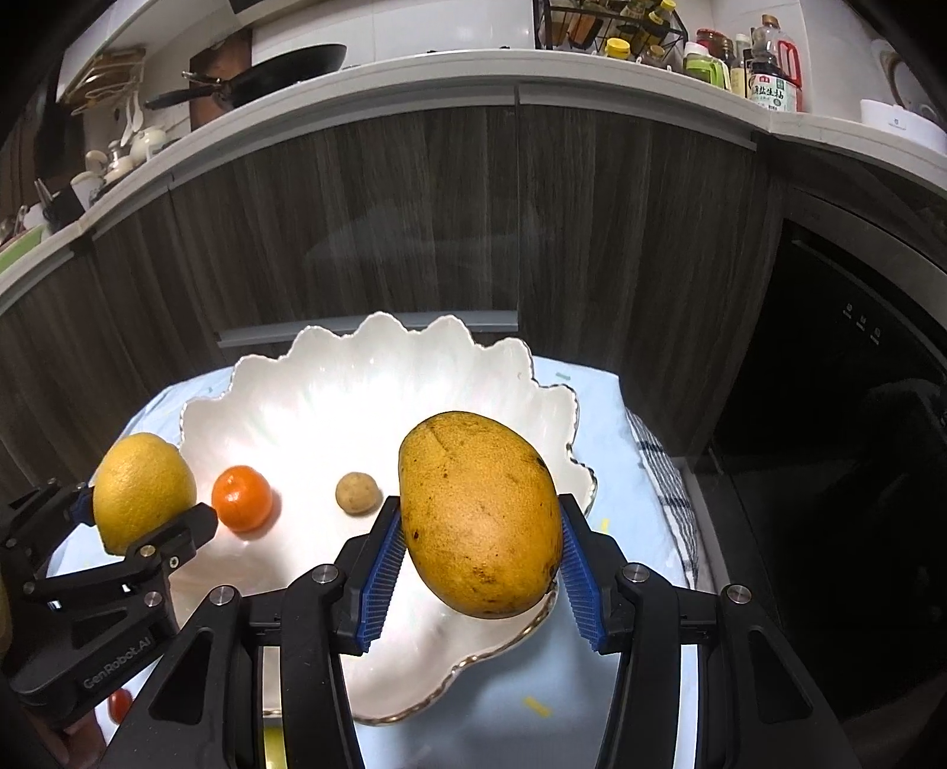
In a mirror-image copy of the picture, is the small orange tangerine near (241, 497) farther right than the yellow-brown mango? Answer: yes
Sweeping your eyes across this photo in one direction, from which side, right or left, should you start so that the yellow-brown mango is seen before the small orange tangerine near (241, 497)? Answer: right
Would the lens need a longer focus distance for the yellow-brown mango than for the small orange tangerine near (241, 497)? Answer: no
